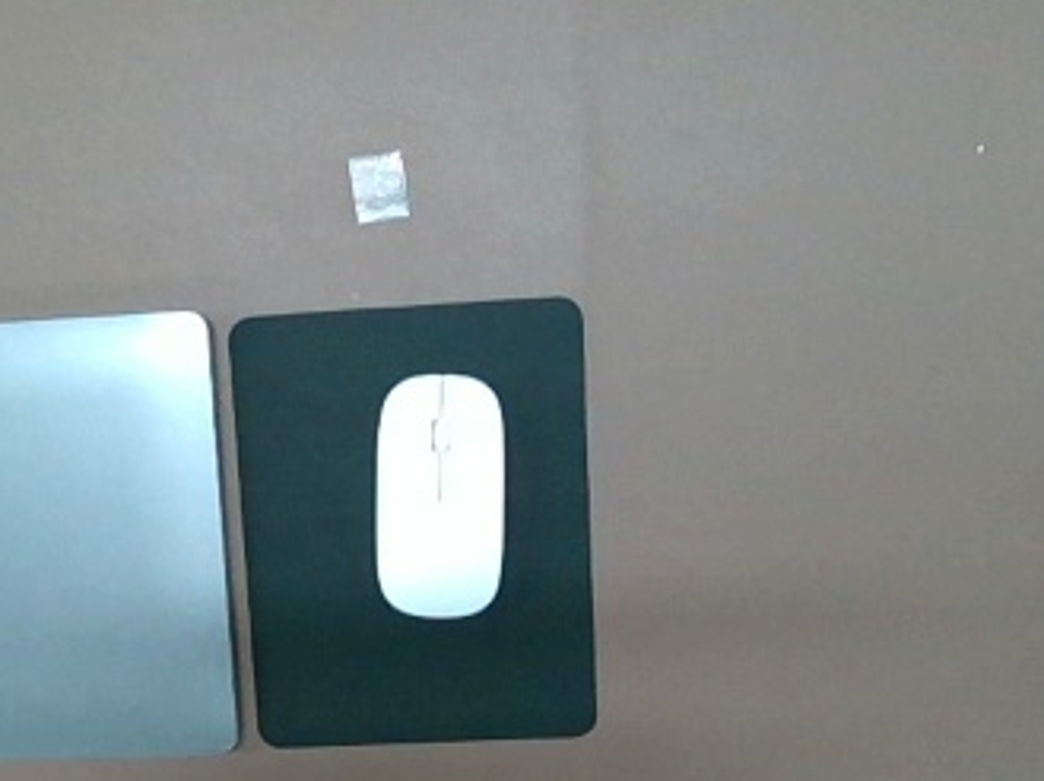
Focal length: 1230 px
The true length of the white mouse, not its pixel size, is 11.3 cm.
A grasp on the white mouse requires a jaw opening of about 5.9 cm.
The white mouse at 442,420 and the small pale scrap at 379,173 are 11.5 cm apart.
